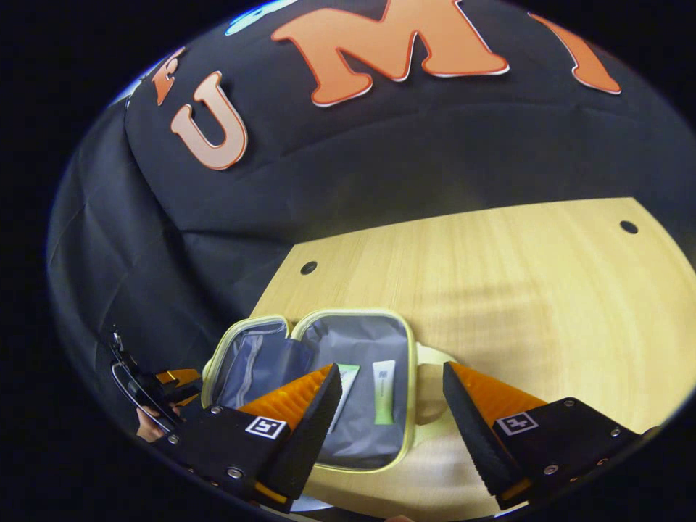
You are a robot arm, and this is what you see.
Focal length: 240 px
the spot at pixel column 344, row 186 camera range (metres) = 0.515
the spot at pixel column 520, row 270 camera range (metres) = 0.347
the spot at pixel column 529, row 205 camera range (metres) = 0.442
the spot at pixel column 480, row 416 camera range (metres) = 0.069
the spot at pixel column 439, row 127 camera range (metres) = 0.338
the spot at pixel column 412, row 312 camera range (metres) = 0.397
